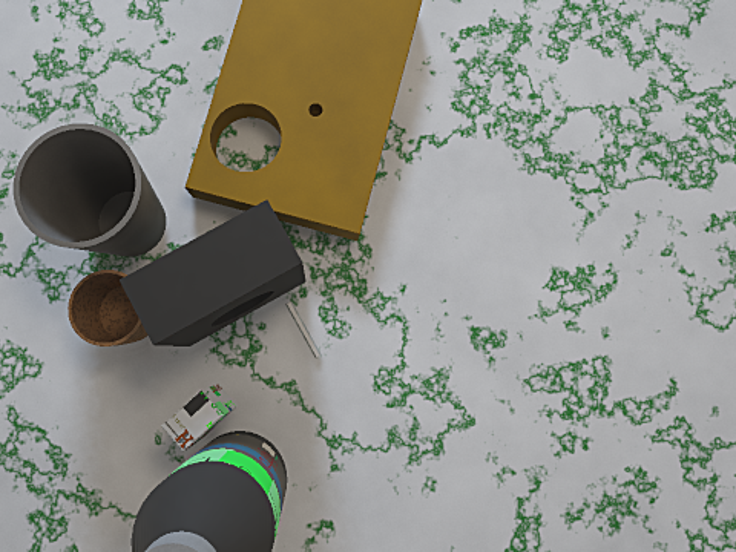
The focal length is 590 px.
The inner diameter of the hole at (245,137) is 2 inches.
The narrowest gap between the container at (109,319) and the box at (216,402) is 2 inches.
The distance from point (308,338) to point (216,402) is 3 inches.
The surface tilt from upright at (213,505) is 26°.
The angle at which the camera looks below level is 81°.
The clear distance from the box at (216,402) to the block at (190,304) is 1 inch.
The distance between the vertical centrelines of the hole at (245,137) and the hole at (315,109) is 2 inches.
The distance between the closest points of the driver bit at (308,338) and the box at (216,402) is 2 inches.
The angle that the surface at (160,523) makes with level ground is 64°.
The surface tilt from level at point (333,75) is 0°.
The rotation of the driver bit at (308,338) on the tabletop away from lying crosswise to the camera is 60°.
